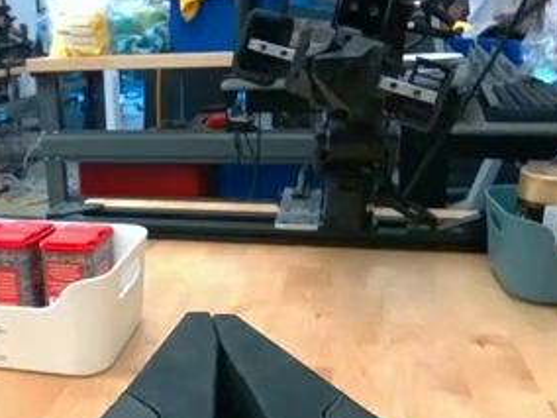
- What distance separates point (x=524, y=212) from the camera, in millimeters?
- Roughly 640 mm.
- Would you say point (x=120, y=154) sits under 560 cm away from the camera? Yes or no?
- Yes.
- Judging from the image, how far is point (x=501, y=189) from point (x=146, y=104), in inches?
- Roughly 99.9 in.
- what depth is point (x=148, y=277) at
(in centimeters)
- Roughly 66.2 cm.
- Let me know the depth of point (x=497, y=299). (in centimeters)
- Roughly 63.5 cm.
